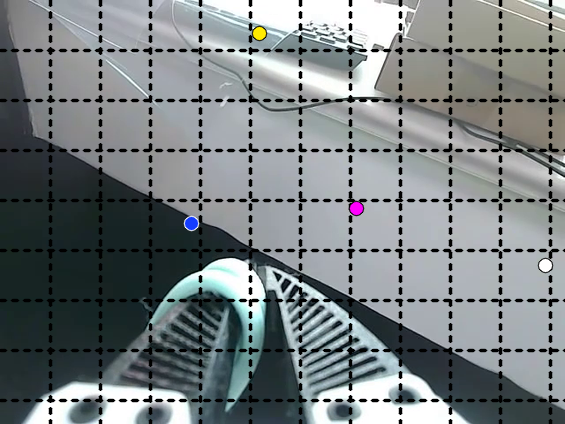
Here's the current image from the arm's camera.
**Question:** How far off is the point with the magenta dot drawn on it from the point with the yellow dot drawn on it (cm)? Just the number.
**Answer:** 21.6

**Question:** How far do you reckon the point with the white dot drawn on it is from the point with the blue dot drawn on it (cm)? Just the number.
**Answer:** 47.3

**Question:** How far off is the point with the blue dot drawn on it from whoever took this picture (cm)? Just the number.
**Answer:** 62.8

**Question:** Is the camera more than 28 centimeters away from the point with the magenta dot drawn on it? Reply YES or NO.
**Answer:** YES

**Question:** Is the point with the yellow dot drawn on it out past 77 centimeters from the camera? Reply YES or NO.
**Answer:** NO

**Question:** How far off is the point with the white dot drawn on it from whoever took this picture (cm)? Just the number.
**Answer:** 37.9

